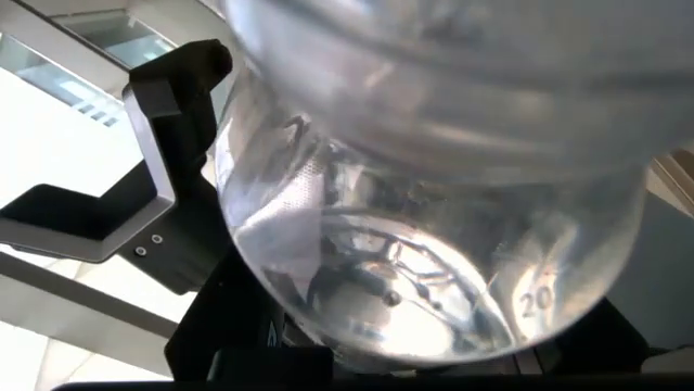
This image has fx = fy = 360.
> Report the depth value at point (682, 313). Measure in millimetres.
949
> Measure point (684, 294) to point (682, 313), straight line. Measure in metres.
0.054
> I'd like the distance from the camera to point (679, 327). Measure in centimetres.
93.8
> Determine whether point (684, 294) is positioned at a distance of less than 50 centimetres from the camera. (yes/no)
no
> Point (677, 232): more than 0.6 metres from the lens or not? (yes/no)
yes
